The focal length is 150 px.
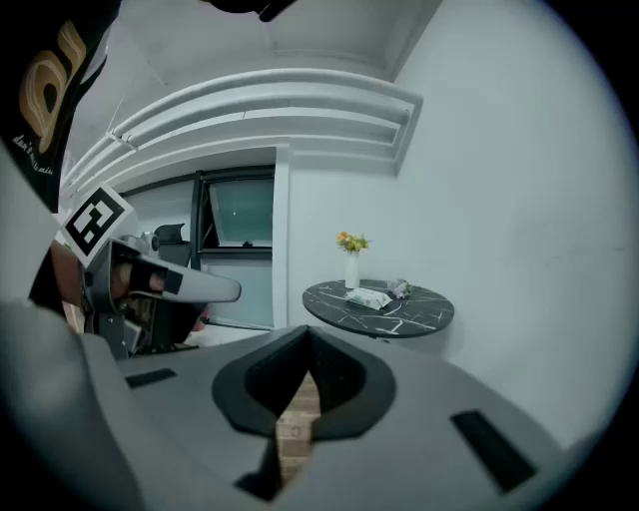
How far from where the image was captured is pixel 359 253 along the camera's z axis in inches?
47.08

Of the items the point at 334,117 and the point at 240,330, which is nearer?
the point at 334,117

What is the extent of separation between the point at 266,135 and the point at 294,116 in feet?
1.059

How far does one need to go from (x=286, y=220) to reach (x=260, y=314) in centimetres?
105.8

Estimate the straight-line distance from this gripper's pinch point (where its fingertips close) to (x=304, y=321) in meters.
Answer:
1.207

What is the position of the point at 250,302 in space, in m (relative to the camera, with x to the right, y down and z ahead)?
(-0.678, 0.512, 1.495)

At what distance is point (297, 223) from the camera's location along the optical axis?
1.158 metres

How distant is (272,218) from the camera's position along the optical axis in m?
1.591

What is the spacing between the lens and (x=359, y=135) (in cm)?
114.5

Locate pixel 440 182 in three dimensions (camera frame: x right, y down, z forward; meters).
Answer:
(0.757, -0.435, 0.684)

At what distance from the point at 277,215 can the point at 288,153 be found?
0.533 metres

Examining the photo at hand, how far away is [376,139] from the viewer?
115.4 cm

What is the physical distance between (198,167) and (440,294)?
2.322m

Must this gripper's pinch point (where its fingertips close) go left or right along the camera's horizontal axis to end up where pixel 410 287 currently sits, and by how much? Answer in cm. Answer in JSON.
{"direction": "right", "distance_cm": 56.7}

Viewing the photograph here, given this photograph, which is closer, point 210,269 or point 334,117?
point 334,117

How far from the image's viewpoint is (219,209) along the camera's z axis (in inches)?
60.93

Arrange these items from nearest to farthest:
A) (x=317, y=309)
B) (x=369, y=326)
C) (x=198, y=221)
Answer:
(x=369, y=326) → (x=317, y=309) → (x=198, y=221)

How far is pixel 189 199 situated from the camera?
4.405 ft

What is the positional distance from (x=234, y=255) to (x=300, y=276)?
751 millimetres

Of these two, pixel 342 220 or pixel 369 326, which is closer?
pixel 369 326

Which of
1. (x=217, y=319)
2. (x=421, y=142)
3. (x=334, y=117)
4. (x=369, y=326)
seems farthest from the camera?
(x=217, y=319)

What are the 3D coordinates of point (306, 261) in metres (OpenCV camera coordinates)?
(-0.060, 0.055, 1.177)

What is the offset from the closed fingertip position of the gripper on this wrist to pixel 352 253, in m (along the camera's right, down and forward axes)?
(0.254, -0.066, 0.818)

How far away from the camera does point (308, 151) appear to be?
3.710 feet

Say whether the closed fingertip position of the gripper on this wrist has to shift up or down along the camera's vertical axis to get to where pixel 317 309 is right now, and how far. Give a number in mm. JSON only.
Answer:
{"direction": "down", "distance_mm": 178}

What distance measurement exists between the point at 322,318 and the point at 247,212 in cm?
148.4

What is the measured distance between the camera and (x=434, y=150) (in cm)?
67.8
